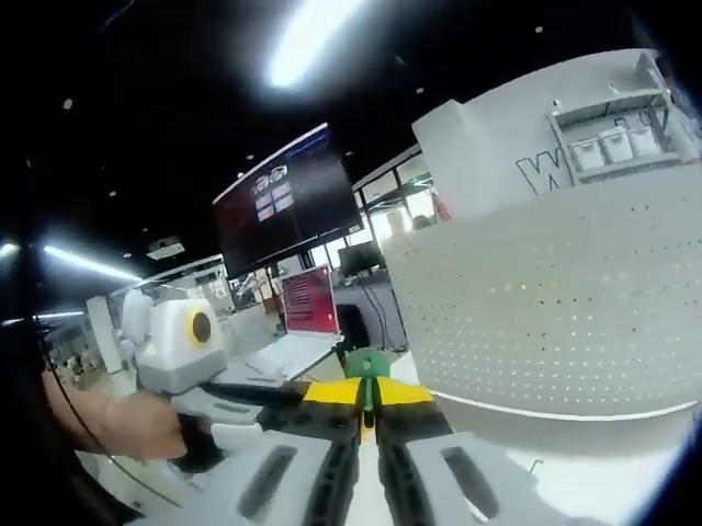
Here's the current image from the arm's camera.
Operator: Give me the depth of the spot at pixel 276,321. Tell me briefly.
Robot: From the viewpoint of this photo, the spot at pixel 276,321 is 4.33 m away.
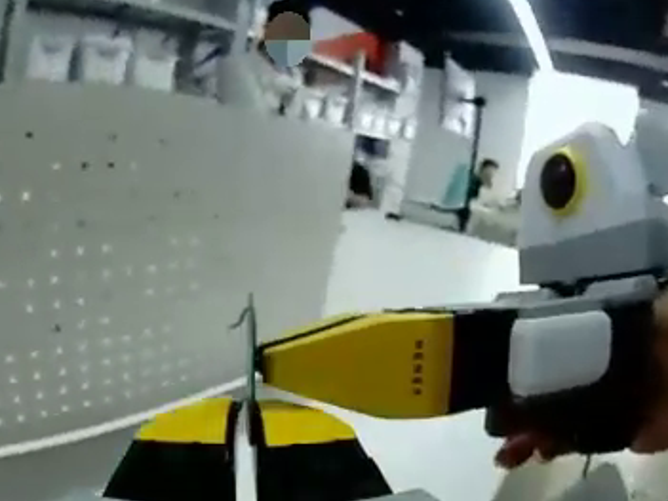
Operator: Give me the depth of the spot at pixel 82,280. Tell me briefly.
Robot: From the viewpoint of this photo, the spot at pixel 82,280 is 0.32 m away.
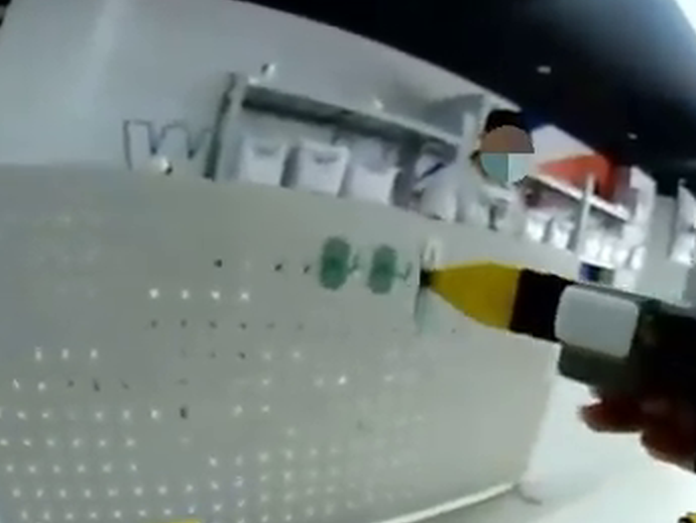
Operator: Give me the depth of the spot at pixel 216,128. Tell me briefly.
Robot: From the viewpoint of this photo, the spot at pixel 216,128 is 2.64 m away.
